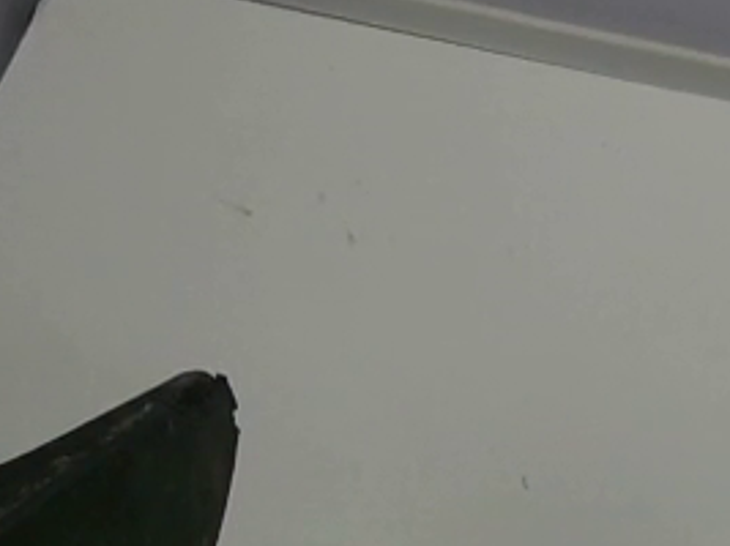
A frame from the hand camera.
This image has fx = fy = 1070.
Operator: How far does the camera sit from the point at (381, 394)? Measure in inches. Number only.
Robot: 18.7
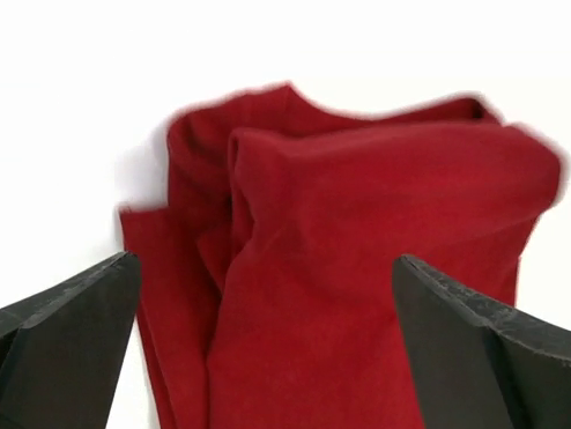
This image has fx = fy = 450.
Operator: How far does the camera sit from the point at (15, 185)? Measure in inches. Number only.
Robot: 8.2
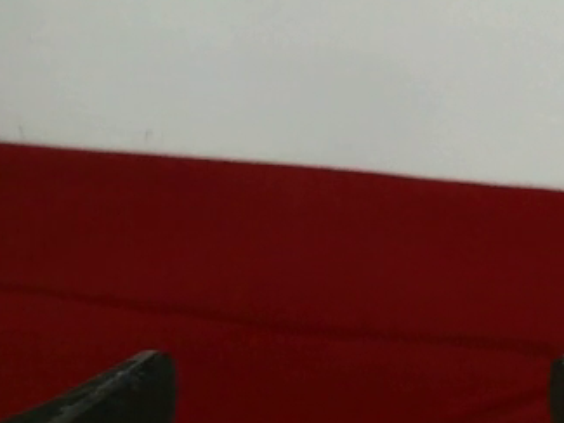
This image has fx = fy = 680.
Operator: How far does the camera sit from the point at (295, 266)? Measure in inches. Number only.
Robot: 13.6
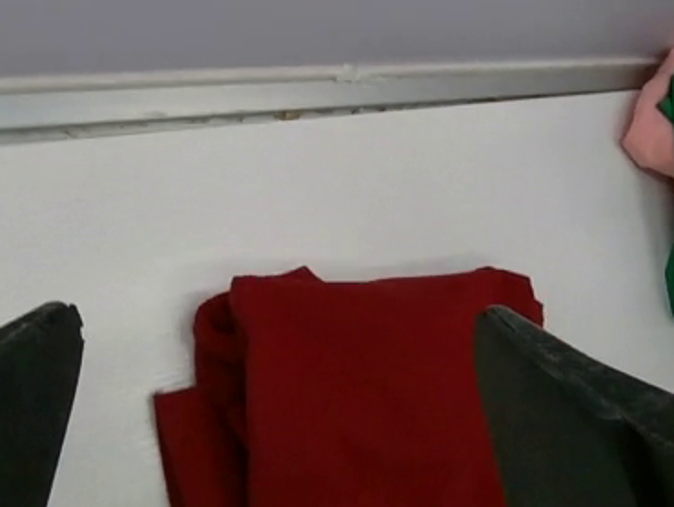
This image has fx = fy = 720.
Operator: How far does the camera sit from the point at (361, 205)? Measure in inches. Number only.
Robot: 19.0
